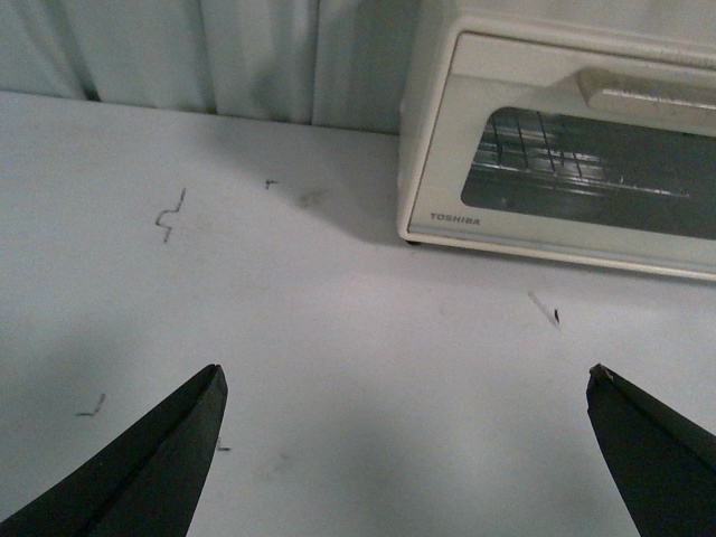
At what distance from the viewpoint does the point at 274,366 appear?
31.8cm

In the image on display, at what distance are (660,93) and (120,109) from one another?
0.525m

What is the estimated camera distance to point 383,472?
0.906 feet

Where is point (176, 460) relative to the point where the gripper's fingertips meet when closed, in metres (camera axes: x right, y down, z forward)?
(-0.041, 0.012, -0.023)

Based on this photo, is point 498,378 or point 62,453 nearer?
point 62,453

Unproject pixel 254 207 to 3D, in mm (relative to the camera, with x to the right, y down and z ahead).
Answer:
(-98, -64, 423)

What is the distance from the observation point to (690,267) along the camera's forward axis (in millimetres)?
396

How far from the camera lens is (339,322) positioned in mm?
344

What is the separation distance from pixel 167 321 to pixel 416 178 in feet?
0.718

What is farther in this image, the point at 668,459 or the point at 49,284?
the point at 49,284

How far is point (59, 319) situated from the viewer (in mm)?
333

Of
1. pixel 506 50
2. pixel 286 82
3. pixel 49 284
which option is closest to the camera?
pixel 506 50

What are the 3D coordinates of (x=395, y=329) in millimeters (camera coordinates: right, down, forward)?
(29, 42, 342)

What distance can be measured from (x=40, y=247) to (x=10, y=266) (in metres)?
0.026

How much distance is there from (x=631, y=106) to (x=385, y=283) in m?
0.205

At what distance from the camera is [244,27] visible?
1.416 ft

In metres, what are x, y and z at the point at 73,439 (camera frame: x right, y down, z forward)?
(-0.179, 0.103, 0.277)

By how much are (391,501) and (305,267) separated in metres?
0.191

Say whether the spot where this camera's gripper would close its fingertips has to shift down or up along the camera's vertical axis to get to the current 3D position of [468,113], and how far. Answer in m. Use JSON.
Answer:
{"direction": "up", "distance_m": 0.126}

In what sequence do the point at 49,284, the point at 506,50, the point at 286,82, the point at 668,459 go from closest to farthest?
1. the point at 668,459
2. the point at 506,50
3. the point at 49,284
4. the point at 286,82

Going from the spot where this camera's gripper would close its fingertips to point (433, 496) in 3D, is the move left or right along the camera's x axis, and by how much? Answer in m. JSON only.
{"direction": "right", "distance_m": 0.037}

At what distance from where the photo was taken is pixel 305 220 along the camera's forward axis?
414mm

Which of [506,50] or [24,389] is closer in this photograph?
[506,50]

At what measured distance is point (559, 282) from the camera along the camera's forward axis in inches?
14.98

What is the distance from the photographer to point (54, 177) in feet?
1.420

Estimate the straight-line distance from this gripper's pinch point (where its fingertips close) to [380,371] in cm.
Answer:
22.3

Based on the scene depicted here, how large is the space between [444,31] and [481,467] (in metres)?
0.264
